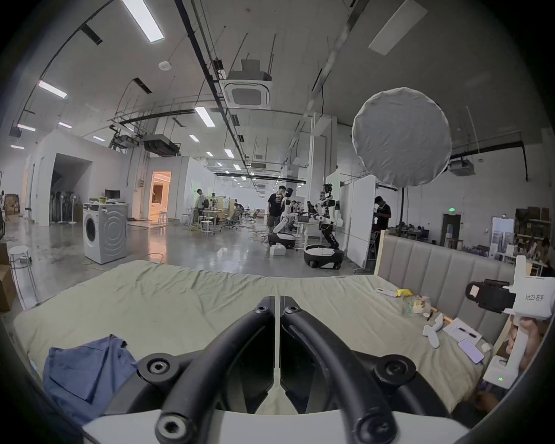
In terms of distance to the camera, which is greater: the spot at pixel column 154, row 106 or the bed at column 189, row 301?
spot at pixel column 154, row 106
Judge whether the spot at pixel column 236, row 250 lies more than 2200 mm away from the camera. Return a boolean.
true
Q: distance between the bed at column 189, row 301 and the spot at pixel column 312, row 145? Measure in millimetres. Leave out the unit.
6591
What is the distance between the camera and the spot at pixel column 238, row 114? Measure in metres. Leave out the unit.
6.335
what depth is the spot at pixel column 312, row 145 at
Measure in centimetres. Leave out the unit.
606.7
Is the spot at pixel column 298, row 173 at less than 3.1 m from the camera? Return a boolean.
false
